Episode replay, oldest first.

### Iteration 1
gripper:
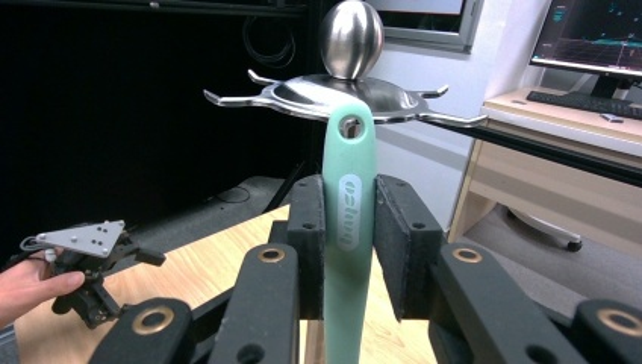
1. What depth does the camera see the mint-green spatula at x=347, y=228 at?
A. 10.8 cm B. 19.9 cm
A. 10.8 cm
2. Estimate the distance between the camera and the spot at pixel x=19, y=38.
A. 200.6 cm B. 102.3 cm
B. 102.3 cm
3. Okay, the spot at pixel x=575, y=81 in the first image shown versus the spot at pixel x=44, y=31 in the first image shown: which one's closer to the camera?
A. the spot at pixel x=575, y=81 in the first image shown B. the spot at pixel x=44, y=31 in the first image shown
B. the spot at pixel x=44, y=31 in the first image shown

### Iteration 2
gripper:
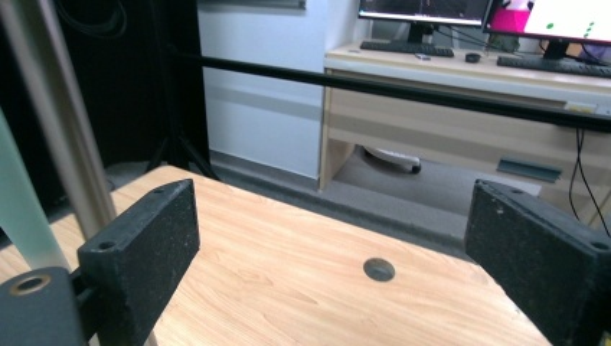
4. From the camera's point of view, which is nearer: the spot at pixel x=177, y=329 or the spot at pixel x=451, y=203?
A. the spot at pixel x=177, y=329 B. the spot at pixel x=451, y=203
A. the spot at pixel x=177, y=329
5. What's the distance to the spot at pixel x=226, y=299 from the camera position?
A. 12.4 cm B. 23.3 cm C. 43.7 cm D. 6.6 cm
C. 43.7 cm
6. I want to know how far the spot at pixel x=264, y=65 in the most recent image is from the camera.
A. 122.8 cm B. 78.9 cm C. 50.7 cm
A. 122.8 cm
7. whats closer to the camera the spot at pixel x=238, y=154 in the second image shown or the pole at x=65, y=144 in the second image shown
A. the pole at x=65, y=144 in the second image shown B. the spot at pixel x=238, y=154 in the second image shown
A. the pole at x=65, y=144 in the second image shown
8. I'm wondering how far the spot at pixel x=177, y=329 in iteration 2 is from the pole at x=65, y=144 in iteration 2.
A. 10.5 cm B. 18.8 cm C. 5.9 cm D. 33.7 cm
D. 33.7 cm
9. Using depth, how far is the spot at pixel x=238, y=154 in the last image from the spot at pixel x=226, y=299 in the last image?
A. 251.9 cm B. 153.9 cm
B. 153.9 cm
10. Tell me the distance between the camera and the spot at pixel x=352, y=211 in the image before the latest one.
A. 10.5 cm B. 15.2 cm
A. 10.5 cm
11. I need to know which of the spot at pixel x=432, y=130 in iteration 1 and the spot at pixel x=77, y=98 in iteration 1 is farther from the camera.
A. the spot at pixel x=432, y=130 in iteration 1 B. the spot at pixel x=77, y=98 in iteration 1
A. the spot at pixel x=432, y=130 in iteration 1
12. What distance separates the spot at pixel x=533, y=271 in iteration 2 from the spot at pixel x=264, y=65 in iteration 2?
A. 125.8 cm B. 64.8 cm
A. 125.8 cm
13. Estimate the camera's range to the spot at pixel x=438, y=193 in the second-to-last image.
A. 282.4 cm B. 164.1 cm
B. 164.1 cm
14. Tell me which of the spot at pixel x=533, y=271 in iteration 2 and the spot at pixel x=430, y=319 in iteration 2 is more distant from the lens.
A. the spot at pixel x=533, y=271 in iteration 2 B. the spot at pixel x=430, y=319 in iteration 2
B. the spot at pixel x=430, y=319 in iteration 2
